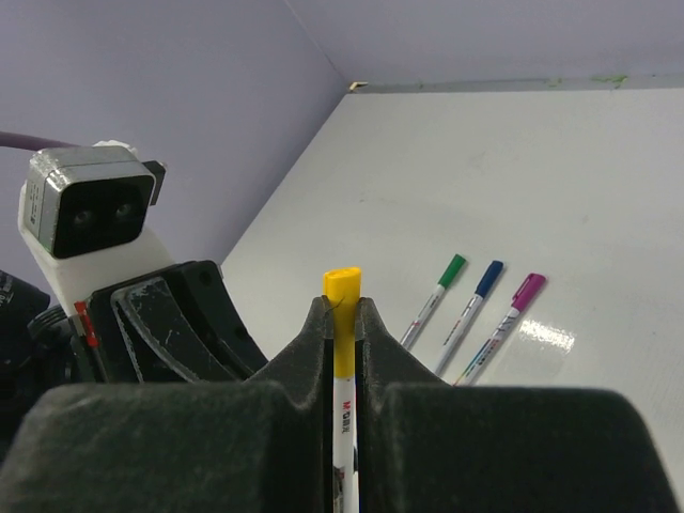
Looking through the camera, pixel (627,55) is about 46.3 centimeters away.
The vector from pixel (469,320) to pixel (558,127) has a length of 25.6 centimeters.
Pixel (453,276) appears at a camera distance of 45.7 centimeters.
